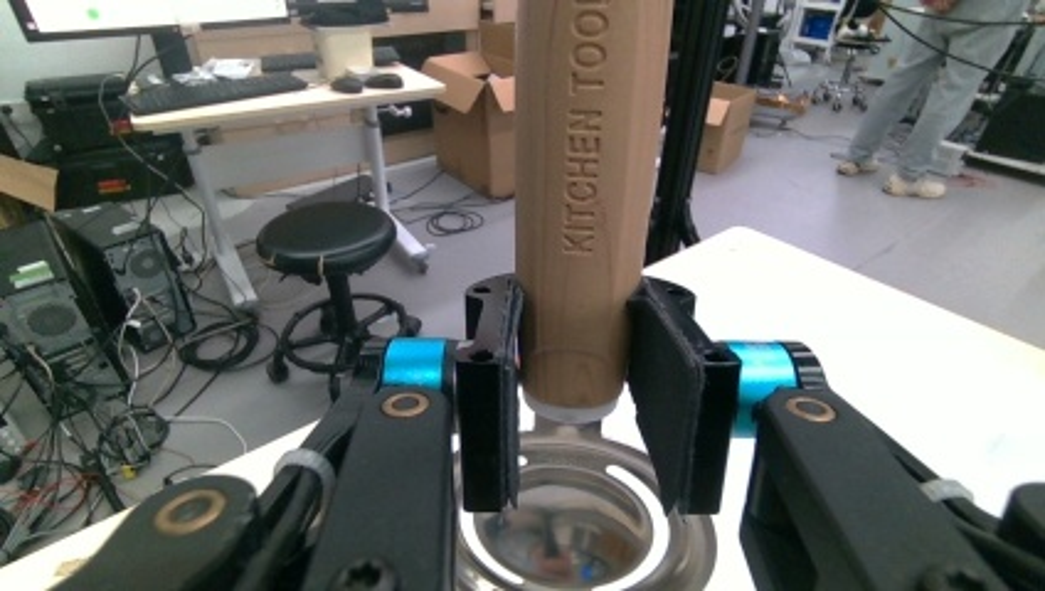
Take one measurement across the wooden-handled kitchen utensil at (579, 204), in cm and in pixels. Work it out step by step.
Actual span ≈ 2.4 cm
Edge pixels: (516, 204), (651, 204)
Span in the image = 651 − 516 = 135 px
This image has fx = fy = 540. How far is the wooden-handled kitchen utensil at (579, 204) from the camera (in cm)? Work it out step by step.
Distance = focal length × actual span ÷ span in the image = 540 × 2.4 ÷ 135 = 9.6 cm
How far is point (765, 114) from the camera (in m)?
3.420
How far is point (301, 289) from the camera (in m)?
1.750
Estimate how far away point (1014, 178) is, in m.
2.717
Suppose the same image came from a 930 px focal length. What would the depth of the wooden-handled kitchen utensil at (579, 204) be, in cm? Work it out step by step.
Distance = focal length × actual span ÷ span in the image = 930 × 2.4 ÷ 135 = 16.5 cm
